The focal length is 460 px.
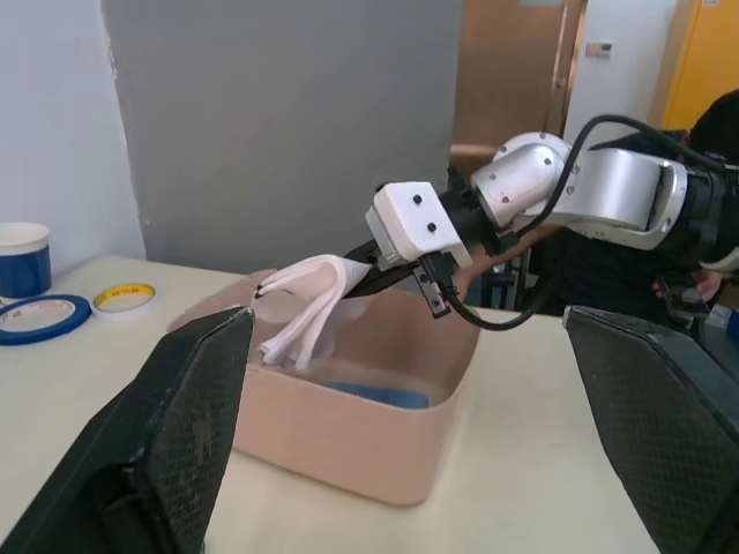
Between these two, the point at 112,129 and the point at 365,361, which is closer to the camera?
the point at 365,361

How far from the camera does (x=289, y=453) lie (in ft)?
1.147

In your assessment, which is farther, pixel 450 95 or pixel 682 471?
pixel 450 95

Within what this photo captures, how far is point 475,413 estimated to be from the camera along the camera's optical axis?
41.5cm

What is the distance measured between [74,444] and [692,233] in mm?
344

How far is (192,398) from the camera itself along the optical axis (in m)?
0.068

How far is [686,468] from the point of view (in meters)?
0.064

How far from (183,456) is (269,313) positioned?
268 mm

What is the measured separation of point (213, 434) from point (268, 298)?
0.842 ft

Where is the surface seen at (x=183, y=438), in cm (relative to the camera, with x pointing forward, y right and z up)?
(6.5, -2.7, -2.3)

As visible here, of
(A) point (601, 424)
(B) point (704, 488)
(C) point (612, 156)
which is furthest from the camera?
(C) point (612, 156)

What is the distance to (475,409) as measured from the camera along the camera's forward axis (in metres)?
0.421

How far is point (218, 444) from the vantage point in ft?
0.255

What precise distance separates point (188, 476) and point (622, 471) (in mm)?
72

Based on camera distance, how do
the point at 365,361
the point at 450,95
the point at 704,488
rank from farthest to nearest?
the point at 450,95, the point at 365,361, the point at 704,488

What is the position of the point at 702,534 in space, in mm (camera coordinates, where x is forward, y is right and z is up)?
(62, 45, -35)

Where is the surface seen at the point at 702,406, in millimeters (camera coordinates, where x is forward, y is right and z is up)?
(62, 45, -18)

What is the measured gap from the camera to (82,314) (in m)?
0.590

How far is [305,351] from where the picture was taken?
0.992 feet

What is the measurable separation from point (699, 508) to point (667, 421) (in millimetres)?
12

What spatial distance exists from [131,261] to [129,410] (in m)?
0.820

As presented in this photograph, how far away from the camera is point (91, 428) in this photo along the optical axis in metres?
0.061

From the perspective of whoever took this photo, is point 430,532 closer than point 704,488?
No
